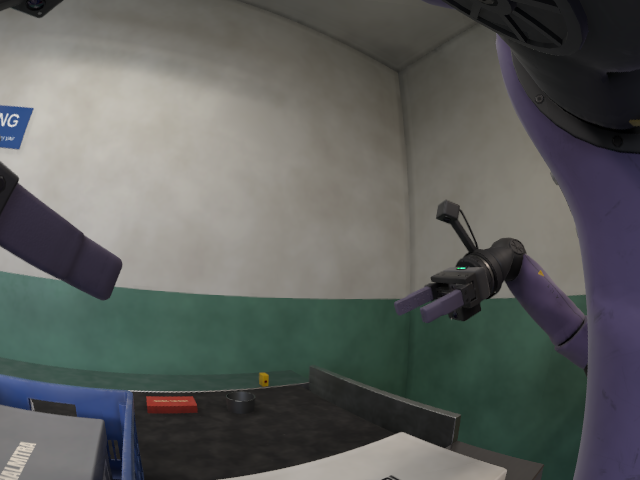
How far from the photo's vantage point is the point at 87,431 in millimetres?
280

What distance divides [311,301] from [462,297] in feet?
3.859

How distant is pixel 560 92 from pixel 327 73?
6.270 feet

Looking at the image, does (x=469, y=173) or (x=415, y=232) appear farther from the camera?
(x=415, y=232)

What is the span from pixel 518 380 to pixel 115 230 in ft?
6.187

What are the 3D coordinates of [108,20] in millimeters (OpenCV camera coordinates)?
(-1080, -1120, 1014)

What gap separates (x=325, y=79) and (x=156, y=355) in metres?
1.722

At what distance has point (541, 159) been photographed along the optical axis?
1171mm

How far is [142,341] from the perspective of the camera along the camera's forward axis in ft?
3.361

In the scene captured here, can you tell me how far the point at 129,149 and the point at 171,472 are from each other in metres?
1.179

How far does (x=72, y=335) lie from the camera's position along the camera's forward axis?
87.0 cm

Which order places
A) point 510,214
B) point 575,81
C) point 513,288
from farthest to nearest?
point 510,214, point 513,288, point 575,81

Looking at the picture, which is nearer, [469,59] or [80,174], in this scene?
[80,174]

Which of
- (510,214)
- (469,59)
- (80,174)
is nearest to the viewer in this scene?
(80,174)

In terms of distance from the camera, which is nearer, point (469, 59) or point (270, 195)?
point (270, 195)

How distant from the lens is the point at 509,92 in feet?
0.378

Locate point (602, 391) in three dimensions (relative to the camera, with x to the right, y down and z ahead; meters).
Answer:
(0.097, 0.052, 0.064)

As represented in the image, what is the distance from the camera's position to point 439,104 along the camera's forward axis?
175.1cm

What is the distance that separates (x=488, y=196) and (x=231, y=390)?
4.866 feet

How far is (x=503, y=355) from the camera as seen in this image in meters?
1.235

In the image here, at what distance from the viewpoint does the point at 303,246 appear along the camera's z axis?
58.06 inches

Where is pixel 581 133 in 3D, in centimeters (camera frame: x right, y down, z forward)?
(10.1, -4.1, 8.3)

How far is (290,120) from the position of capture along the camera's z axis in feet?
5.004
